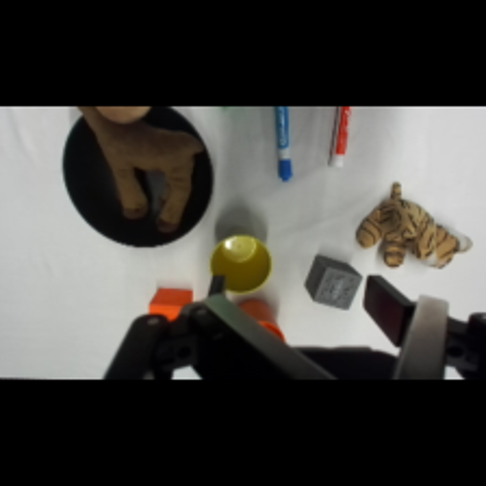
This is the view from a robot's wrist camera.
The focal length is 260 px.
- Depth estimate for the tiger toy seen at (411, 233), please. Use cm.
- approx. 37.1 centimeters
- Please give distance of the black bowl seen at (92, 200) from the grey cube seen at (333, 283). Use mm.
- approx. 355 millimeters
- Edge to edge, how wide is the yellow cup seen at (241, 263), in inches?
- approx. 3.4 inches
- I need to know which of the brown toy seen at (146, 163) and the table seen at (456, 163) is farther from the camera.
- the table
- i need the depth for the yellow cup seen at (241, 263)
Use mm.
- approx. 409 millimeters
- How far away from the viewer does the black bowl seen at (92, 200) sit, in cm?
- approx. 35.8 centimeters
